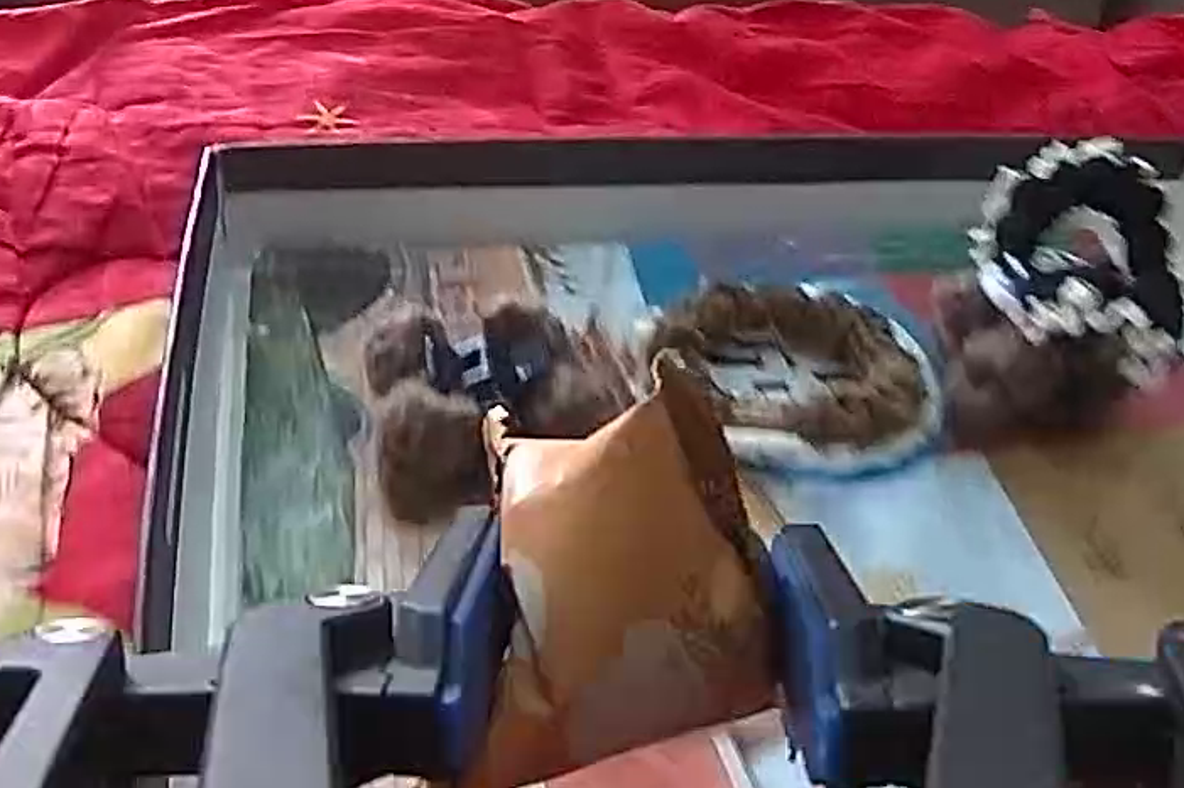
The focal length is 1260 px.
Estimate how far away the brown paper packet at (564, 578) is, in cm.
14.2
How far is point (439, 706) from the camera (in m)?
0.10
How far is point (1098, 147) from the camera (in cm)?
31.6
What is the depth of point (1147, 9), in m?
1.54
